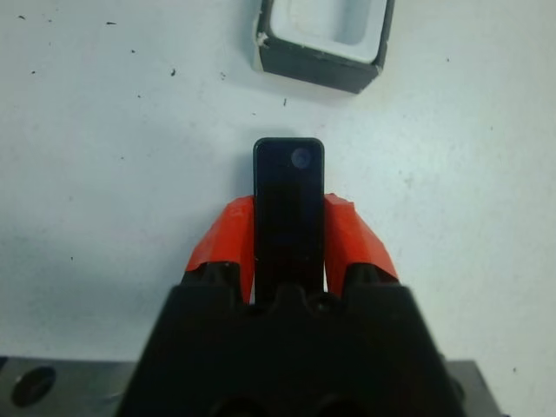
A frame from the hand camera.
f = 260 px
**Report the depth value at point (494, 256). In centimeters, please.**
approximately 12.9 centimeters

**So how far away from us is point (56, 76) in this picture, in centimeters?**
approximately 10.1 centimeters

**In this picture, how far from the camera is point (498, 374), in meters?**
approximately 0.135 meters

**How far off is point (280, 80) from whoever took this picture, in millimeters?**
approximately 111 millimeters

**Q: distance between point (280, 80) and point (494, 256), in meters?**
approximately 0.133 meters

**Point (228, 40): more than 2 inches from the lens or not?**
yes

